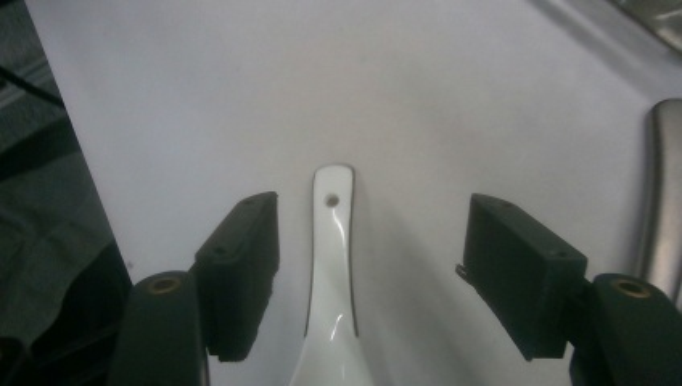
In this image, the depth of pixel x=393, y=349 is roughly 12.9 centimetres.
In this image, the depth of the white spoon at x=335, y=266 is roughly 14.1 centimetres.
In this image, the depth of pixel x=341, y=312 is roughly 13.5 centimetres.
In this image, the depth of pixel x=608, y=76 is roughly 15.4 centimetres.
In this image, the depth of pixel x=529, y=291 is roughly 7.2 centimetres.
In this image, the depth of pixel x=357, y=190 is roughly 15.1 centimetres.
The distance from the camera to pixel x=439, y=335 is 12.9 centimetres.
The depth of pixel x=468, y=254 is 9.9 centimetres.
